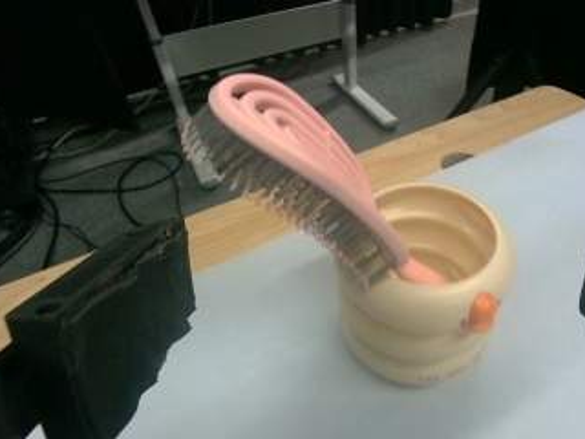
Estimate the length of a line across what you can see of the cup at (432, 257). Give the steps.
Physical size ≈ 12.5 cm
Edge pixels: (376, 371), (465, 193)
Size in the image = sqrt((465 - 376)^2 + (371 - 193)^2) = 199 px
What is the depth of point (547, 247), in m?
0.340
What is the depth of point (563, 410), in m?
0.245
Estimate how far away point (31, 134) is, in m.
1.653
